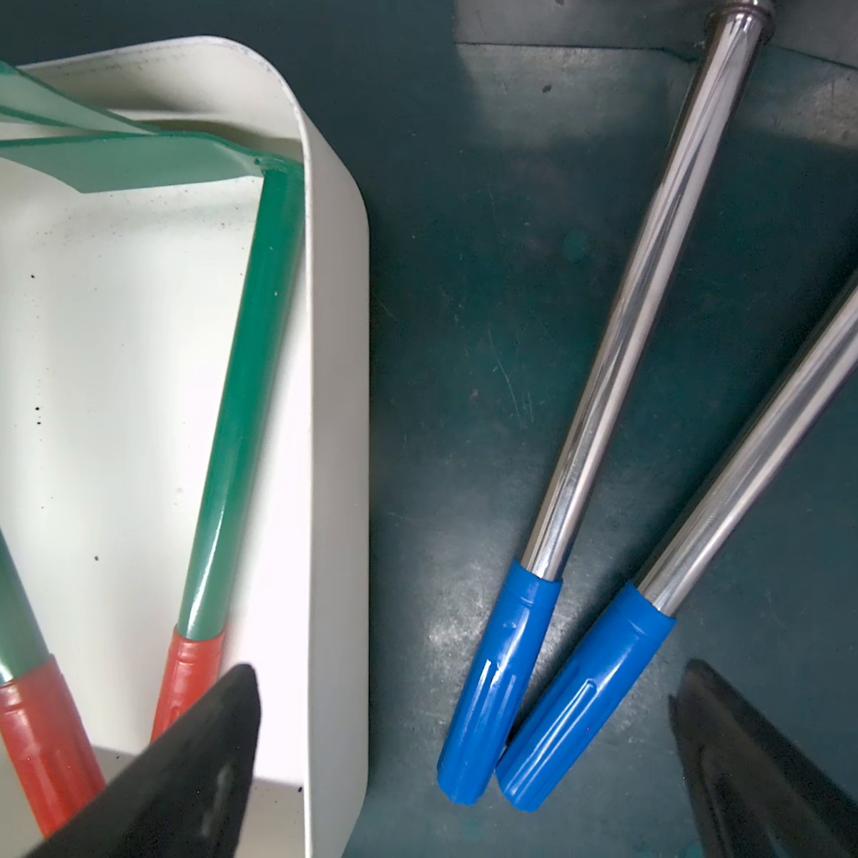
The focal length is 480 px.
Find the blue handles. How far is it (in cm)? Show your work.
Pixel: (502, 698)
Endpoints: (453, 801), (537, 577)
Size in pixels = √((537 - 453)² + (801 - 577)²) = 239 px
True size ≈ 11.7 cm
Distance = focal length × true size / size in pixels = 480 × 11.7 / 239 = 23.5 cm
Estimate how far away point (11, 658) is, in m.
0.198
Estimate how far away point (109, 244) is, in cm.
28.1
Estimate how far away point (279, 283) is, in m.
0.246
